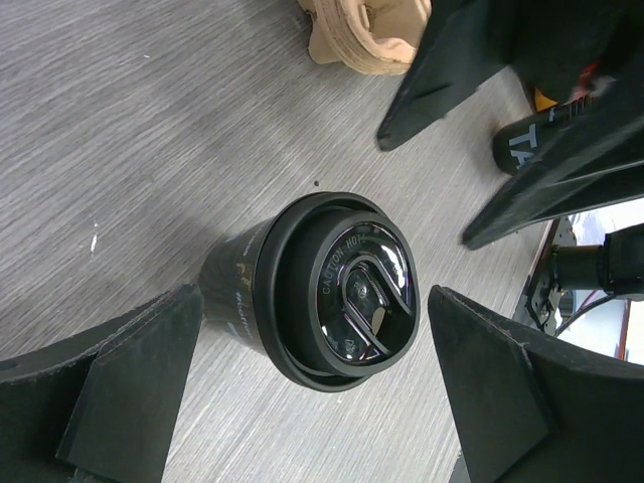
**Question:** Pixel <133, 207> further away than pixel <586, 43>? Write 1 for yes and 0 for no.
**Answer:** 1

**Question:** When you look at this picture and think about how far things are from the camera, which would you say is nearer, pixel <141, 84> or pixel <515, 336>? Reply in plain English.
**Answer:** I'd say pixel <515, 336>.

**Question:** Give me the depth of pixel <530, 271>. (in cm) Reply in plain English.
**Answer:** Close to 53.8 centimeters.

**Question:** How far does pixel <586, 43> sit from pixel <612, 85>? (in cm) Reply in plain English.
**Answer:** Straight line: 4.9 centimeters.

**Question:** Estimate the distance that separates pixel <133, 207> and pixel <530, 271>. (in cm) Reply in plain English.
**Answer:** I'd say 50.8 centimeters.

